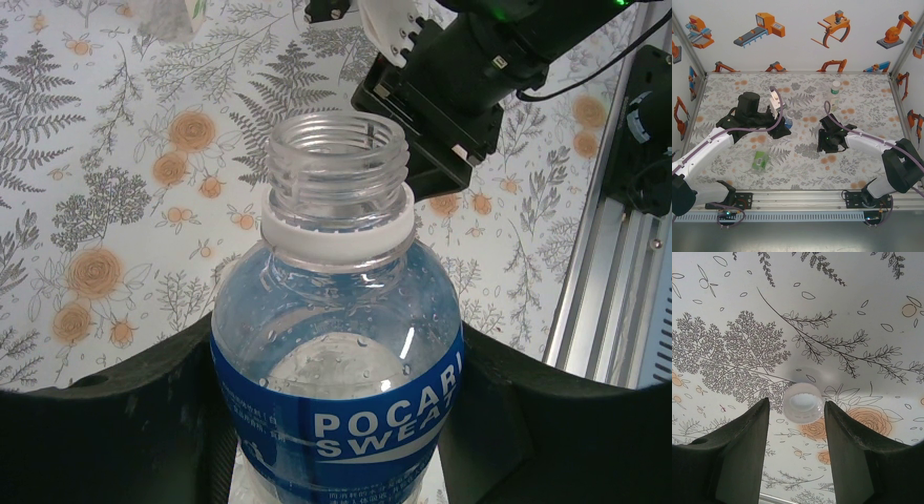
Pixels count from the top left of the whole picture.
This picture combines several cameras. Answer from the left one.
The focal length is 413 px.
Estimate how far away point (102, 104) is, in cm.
36.4
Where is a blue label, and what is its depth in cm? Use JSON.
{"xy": [336, 432], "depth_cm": 9.4}
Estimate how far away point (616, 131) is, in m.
0.437
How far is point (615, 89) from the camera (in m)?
0.449
